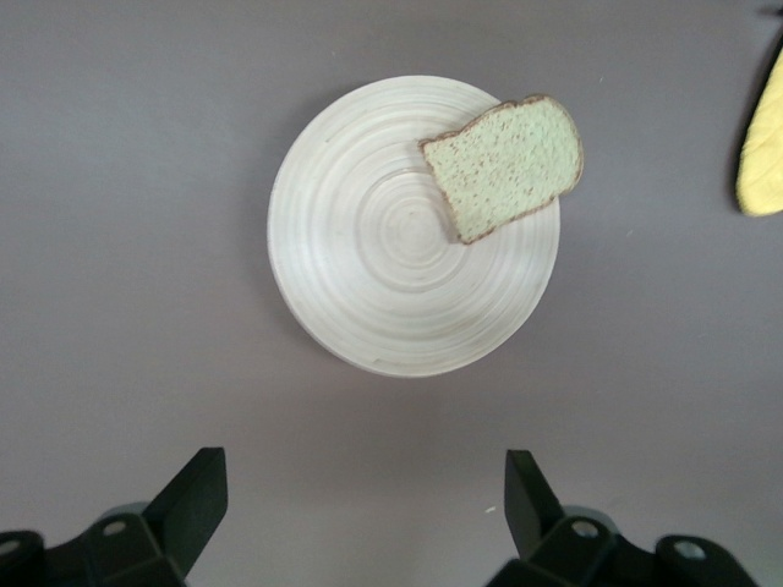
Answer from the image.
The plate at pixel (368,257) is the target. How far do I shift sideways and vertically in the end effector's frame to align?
Left: 0.7 inches, then up: 3.0 inches.
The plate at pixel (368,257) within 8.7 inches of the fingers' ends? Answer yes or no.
No.
